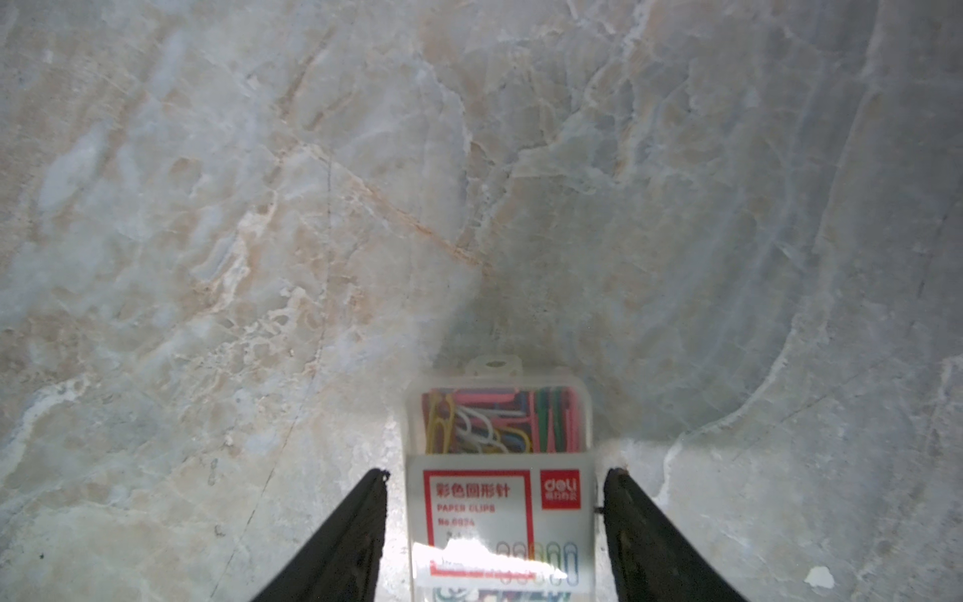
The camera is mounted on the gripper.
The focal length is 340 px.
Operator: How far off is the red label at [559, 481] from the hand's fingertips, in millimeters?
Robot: 20 mm
